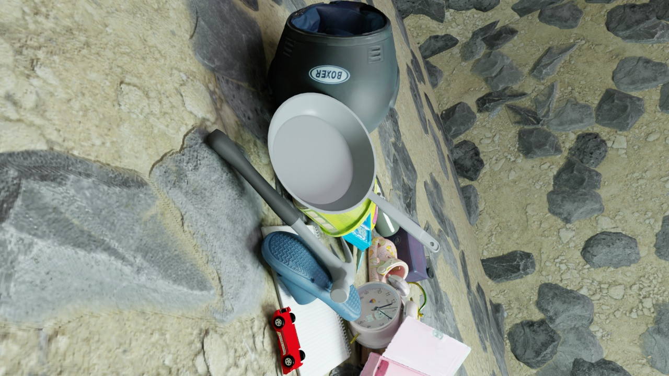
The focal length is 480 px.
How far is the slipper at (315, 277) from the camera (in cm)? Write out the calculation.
Edge pixels: (263, 238), (355, 320)
Real size across the line of sight ≈ 19.4 cm
Size in pixels = √((355 − 263)² + (320 − 238)²) = 123 px
Depth = focal length × real size / size in pixels = 480 × 19.4 / 123 = 75.7 cm
